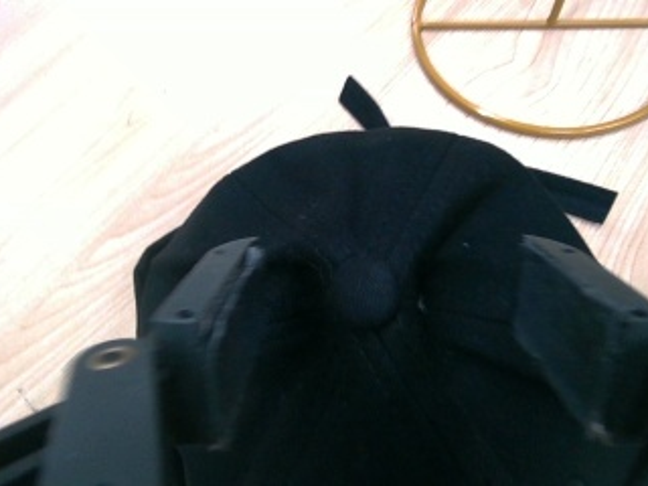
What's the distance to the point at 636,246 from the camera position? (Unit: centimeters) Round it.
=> That's 20 centimeters.
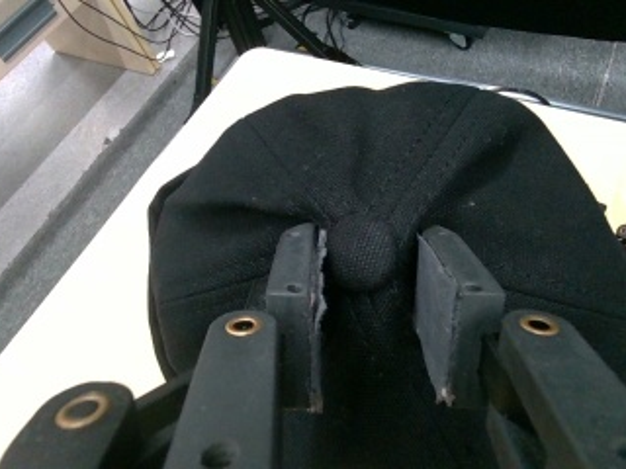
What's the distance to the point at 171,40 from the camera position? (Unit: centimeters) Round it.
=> That's 162 centimeters.
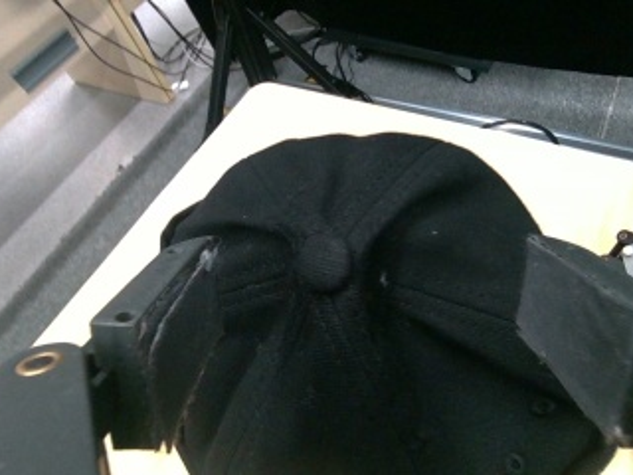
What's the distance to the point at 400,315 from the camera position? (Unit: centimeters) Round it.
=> That's 14 centimeters.
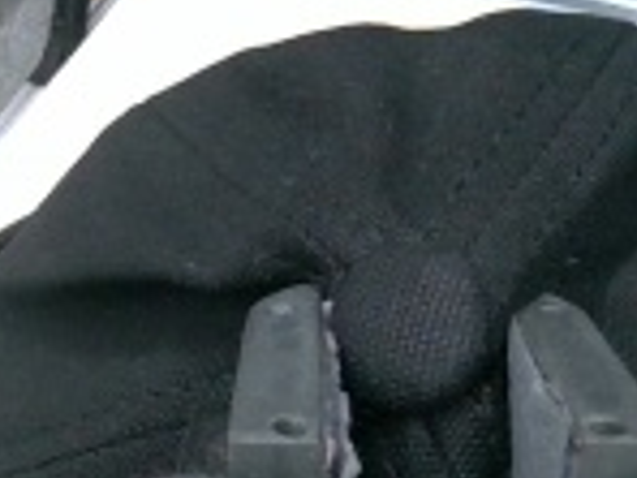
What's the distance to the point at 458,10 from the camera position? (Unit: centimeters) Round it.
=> That's 52 centimeters.
